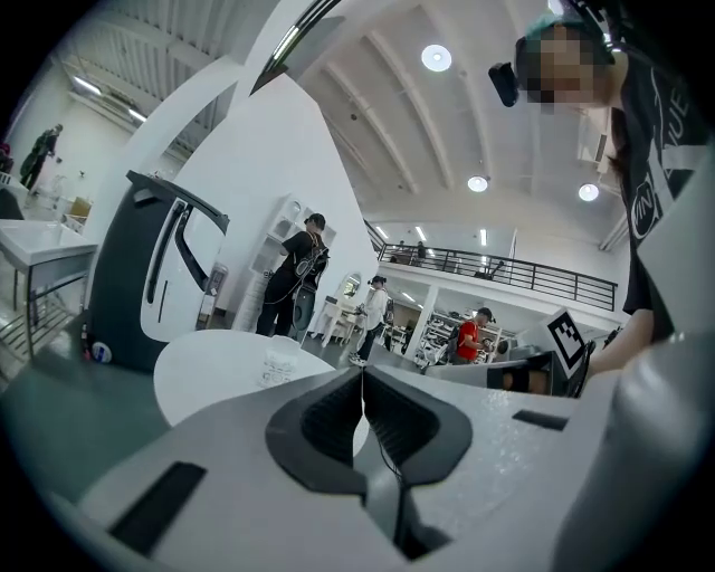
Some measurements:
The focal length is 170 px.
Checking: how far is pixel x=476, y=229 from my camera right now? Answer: 5.57 m.
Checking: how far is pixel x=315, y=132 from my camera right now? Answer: 2.26 m.
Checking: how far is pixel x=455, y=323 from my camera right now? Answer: 4.43 m.
